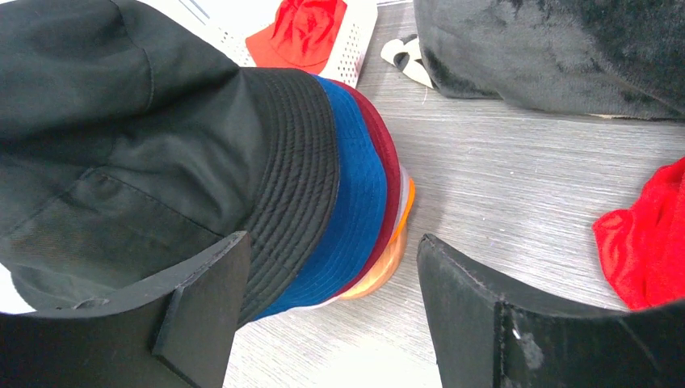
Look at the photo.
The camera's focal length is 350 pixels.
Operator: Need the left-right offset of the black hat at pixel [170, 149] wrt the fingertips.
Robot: Compared with the fingertips, the black hat at pixel [170, 149] sits off to the side by 9.5 cm to the left.
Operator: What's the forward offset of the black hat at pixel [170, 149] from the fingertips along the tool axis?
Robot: For the fingertips to be even with the black hat at pixel [170, 149], the arm must advance 7.0 cm.
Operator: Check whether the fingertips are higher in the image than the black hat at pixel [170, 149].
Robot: No.
